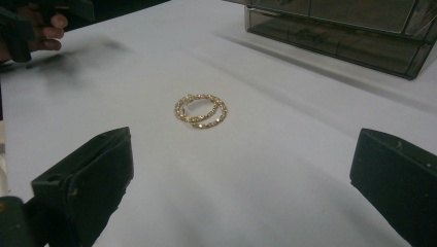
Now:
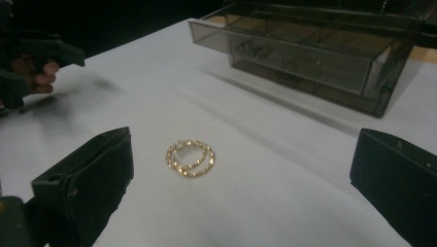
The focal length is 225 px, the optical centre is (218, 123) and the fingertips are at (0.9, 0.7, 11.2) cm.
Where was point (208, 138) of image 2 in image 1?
[220, 93]
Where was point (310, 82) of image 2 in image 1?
[334, 45]
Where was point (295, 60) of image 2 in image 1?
[323, 4]
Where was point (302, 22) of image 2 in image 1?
out of view
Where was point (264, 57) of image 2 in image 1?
[288, 1]
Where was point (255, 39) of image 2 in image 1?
out of view
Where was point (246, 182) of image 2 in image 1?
[260, 135]
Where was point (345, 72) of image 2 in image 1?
[384, 11]
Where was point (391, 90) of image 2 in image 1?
[430, 45]
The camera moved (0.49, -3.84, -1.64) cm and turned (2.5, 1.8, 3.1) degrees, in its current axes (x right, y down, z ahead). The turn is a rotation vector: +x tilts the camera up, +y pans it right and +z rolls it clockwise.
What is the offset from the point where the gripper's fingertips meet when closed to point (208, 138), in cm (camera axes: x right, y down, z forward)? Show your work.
Match in image 1: (220, 93)
Lens distortion: small
With the camera's turn undone = (220, 93) rotated by (-2.5, -1.8, -3.1) degrees = (212, 103)
Shift in y = 103 − 138 = -35 px
Pixels from centre = 103 − 123 = -20 px
Depth = (focal length × move down − pixels from centre × move ahead) ÷ shift = (225 × (-3.84) − (-20) × (-1.64)) ÷ (-35) = (-864 − 32.8) ÷ (-35) = -896.8 ÷ (-35) = 25.6 cm
Right of the camera = (x − centre x) × depth ÷ focal length = (208 − 218) × 25.6 ÷ 225 = -1.1 cm
Down from the camera = (y − centre y) × depth ÷ focal length = (138 − 123) × 25.6 ÷ 225 = 1.7 cm
Offset = (right, down, depth) − fingertips = (-1.1, 1.7, 25.6) − (0.9, 0.7, 11.2) = (-2.0, 1.0, 14.4) cm
Between the fingers? no
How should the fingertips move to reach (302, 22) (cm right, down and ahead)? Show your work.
Match in image 1: out of view, so can't triangulate
Depth ≈ 25.8 cm
Right of the camera ≈ 9.8 cm
Down from the camera ≈ -11.7 cm
Offset = (right, down, depth) − fingertips = (9.8, -11.7, 25.8) − (0.9, 0.7, 11.2) = (8.9, -12.4, 14.6) cm
Between the fingers? no
